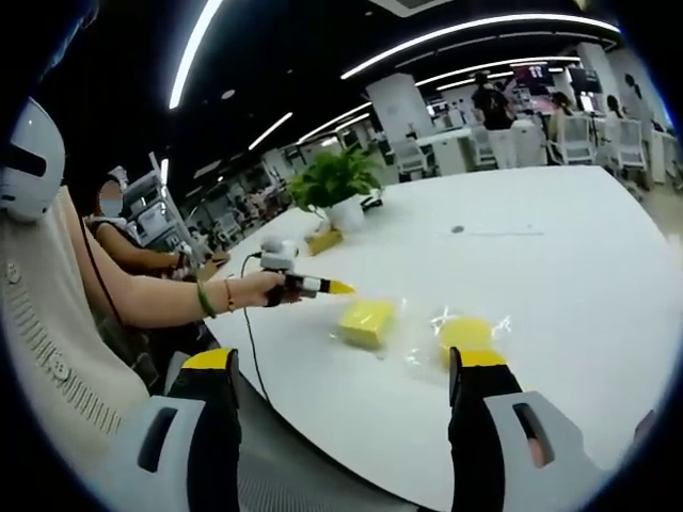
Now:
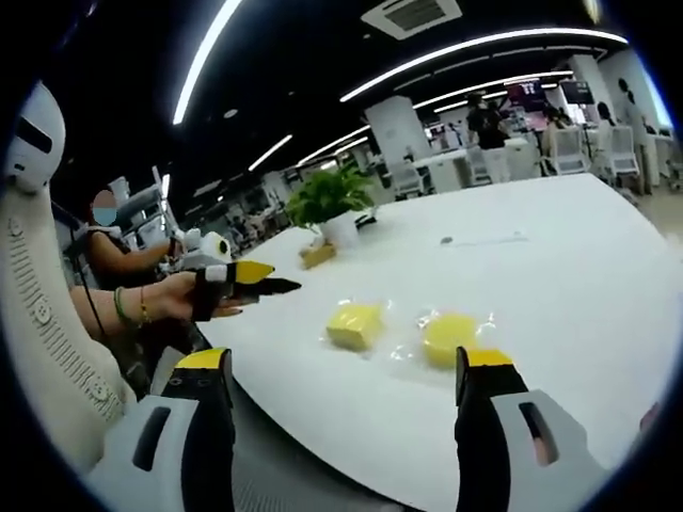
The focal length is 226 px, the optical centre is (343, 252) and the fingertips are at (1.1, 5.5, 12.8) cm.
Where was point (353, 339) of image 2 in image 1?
[367, 339]
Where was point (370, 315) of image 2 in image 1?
[385, 313]
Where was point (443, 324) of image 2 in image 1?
[460, 327]
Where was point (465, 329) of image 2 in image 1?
[481, 332]
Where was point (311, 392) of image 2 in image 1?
[325, 393]
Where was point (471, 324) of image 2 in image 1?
[486, 327]
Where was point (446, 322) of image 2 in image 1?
[463, 324]
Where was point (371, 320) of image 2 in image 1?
[386, 319]
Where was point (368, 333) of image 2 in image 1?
[383, 333]
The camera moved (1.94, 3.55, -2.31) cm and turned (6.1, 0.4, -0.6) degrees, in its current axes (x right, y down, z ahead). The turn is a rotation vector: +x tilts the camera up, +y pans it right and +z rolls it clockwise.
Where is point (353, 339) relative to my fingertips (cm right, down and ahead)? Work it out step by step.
Match in image 1: (367, 339)
Lens distortion: small
With the camera's turn undone = (367, 339) rotated by (-6.1, -0.4, 0.6) degrees = (365, 368)
Shift in y = 368 − 339 = 29 px
Pixels from centre = 368 − 252 = 116 px
Depth = (focal length × move down − pixels from centre × move ahead) / shift = (226 × 3.55 − 116 × (-2.31)) / 29 = (802.3 − (-267.96)) / 29 = 1070.26 / 29 = 36.9 cm
Right of the camera ≈ 1.8 cm
Down from the camera ≈ 15.0 cm
Offset = (right, down, depth) − fingertips = (1.8, 15.0, 36.9) − (1.1, 5.5, 12.8) = (0.7, 9.5, 24.1) cm
Between the fingers? no
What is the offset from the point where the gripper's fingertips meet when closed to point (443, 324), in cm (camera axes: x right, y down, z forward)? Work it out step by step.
Match in image 1: (460, 327)
Lens distortion: too large to triangulate
Estimated depth ≈ 28.9 cm
Right of the camera ≈ 14.3 cm
Down from the camera ≈ 10.3 cm
Offset = (right, down, depth) − fingertips = (14.3, 10.3, 28.9) − (1.1, 5.5, 12.8) = (13.2, 4.8, 16.1) cm
Between the fingers? no
